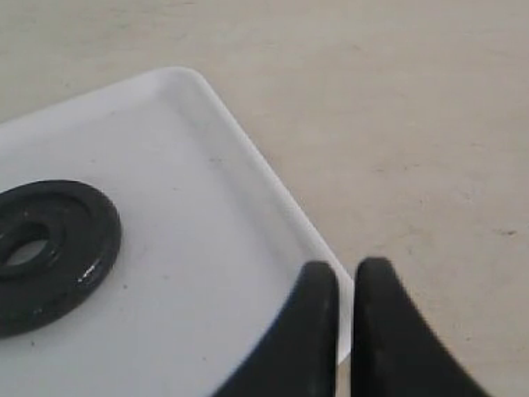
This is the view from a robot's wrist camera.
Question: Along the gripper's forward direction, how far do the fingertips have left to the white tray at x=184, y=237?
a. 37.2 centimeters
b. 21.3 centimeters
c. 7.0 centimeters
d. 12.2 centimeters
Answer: b. 21.3 centimeters

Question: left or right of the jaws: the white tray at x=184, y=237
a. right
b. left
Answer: b. left

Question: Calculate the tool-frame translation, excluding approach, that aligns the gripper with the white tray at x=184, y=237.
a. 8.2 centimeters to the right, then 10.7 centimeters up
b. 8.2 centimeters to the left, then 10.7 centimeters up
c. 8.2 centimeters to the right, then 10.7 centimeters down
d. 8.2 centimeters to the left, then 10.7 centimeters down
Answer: d. 8.2 centimeters to the left, then 10.7 centimeters down

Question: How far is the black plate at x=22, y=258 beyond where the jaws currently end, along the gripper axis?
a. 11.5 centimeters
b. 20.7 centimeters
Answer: b. 20.7 centimeters

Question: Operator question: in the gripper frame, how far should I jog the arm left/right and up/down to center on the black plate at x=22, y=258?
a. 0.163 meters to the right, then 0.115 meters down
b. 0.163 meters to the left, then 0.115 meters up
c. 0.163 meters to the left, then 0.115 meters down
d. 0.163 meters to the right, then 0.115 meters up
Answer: c. 0.163 meters to the left, then 0.115 meters down

